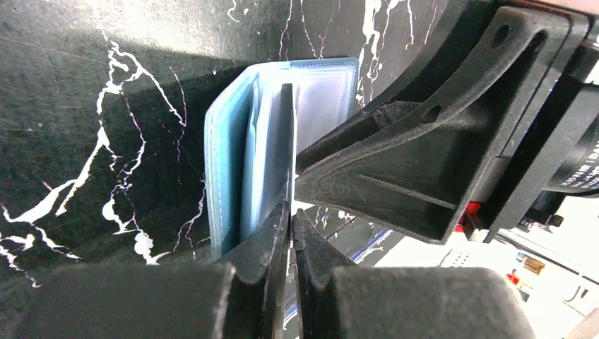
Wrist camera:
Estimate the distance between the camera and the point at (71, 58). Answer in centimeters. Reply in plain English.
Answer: 9.7 centimeters, roughly.
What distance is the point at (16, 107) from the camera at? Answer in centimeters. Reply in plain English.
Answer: Estimated at 9.2 centimeters.
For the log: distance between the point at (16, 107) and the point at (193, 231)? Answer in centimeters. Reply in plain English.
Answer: About 9.3 centimeters apart.
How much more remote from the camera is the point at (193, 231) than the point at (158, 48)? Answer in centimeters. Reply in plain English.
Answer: Something like 5.0 centimeters.
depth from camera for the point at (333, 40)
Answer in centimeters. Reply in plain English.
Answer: Depth: 17.7 centimeters.
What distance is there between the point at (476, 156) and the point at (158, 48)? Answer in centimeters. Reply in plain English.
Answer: About 13.0 centimeters apart.
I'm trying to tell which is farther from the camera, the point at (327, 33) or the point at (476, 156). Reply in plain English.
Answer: The point at (327, 33) is deeper.
